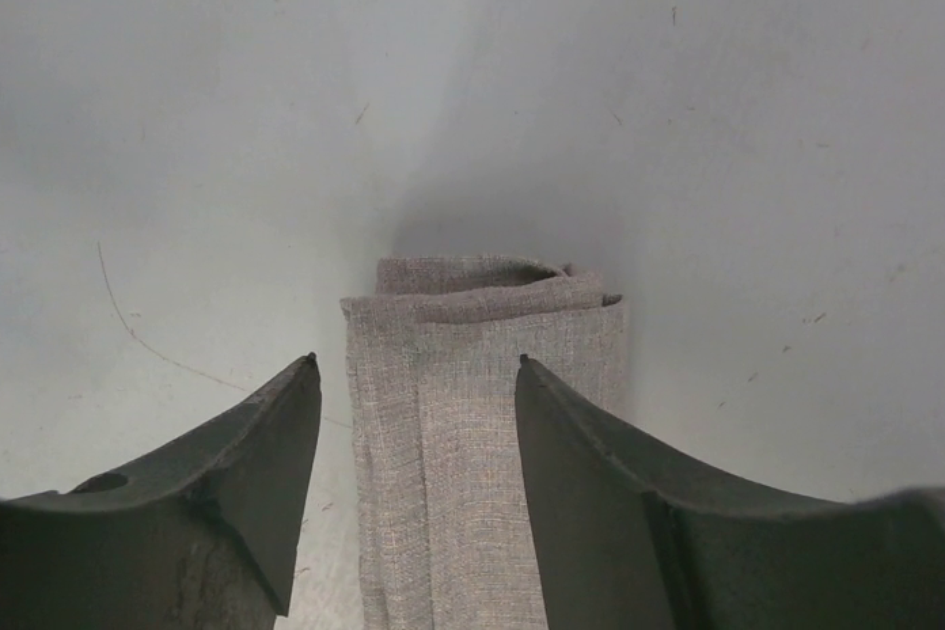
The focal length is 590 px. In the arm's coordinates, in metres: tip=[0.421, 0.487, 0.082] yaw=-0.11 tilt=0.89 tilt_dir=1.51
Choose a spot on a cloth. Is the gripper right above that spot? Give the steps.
Cloth: at (458, 314)
Where the gripper would land: (421, 359)
Offset right in the picture ≈ 0.012 m
Offset up in the picture ≈ 0.013 m
Picture right, in the arm's axes = (cos(yaw), sin(yaw)) = (cos(-0.11), sin(-0.11)) = (0.994, -0.110)
Picture up, in the arm's axes = (-sin(yaw), cos(yaw)) = (0.110, 0.994)
Move = offset right × picture right + offset up × picture up = 0.012 × (0.994, -0.110) + 0.013 × (0.110, 0.994) = (0.013, 0.012) m
Goal = tip + move = (0.421, 0.487) + (0.013, 0.012) = (0.434, 0.499) m
Distance to move = √(0.013² + 0.012²) = 0.018 m
Lined up (within 0.02 m)? 0.018 < 0.02, so yes
